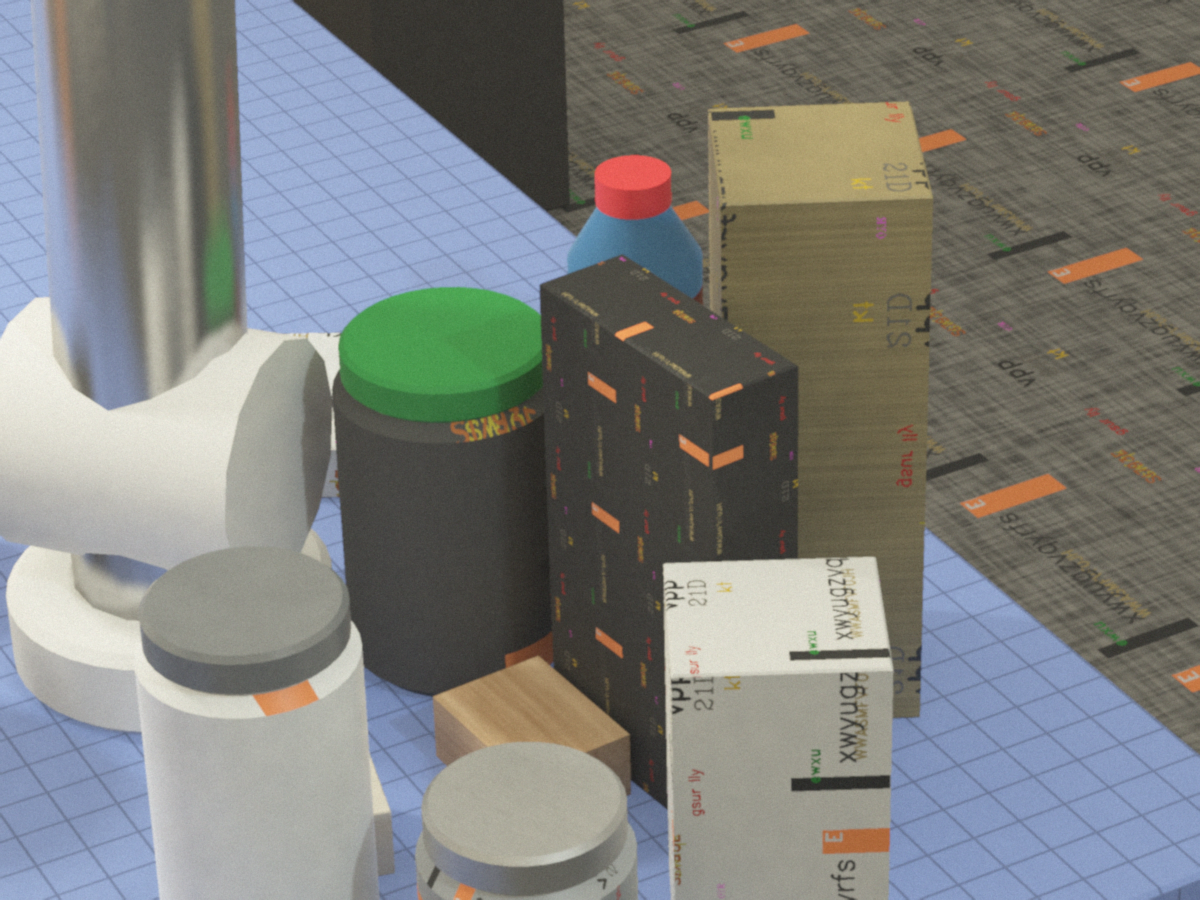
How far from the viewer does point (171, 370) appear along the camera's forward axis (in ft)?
4.282

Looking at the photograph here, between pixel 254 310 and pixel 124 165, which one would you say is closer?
pixel 124 165

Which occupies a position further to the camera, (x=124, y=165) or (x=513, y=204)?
(x=513, y=204)

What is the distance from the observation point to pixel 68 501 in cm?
132.2

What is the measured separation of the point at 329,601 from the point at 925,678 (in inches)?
11.85

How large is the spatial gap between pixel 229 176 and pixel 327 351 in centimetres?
25.7

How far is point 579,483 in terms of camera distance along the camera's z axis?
128.1cm

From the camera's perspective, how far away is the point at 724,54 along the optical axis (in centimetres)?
344.5

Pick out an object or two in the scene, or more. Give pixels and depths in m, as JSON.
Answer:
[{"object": "box", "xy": [652, 476], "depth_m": 1.238}]

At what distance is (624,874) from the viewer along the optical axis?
3.782 feet

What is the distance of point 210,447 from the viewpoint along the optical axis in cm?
129.8

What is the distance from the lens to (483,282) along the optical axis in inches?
64.64

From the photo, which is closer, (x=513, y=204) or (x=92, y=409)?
(x=92, y=409)

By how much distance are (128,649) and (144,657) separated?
18.1 cm

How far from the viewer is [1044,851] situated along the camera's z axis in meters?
1.281

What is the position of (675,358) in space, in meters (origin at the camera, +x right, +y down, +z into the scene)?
(0.025, -0.030, 1.213)

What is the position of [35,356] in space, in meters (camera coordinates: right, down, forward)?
(-0.202, -0.034, 1.327)

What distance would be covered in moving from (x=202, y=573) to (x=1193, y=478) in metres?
1.716
